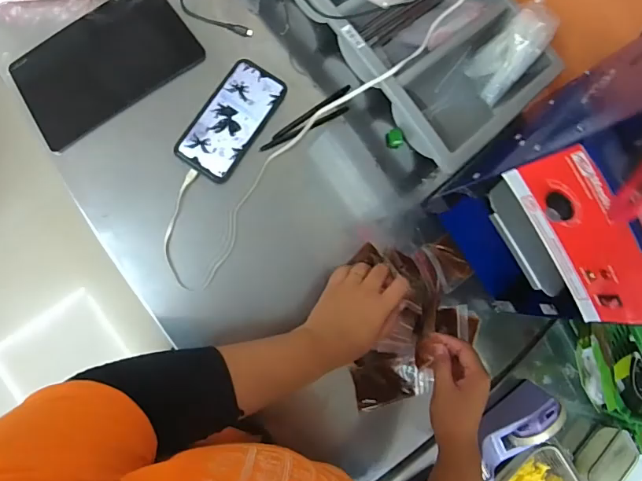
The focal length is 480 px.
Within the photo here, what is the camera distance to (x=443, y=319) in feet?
2.149

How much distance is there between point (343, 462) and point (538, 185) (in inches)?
18.29

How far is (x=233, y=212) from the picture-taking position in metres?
0.610

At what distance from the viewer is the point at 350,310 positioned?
0.534 metres

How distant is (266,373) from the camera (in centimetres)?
47.6

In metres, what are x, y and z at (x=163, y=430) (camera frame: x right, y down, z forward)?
(-0.415, 0.552, 1.241)

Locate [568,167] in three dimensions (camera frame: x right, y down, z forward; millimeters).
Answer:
(214, -52, 371)

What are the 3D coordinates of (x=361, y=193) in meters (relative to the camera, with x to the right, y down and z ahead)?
(0.158, -0.180, 1.885)

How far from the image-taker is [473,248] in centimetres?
63.4

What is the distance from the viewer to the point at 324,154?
75.14 inches

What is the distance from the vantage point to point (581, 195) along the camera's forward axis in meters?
0.379

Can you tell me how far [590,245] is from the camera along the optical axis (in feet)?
1.334

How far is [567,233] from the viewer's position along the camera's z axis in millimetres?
425
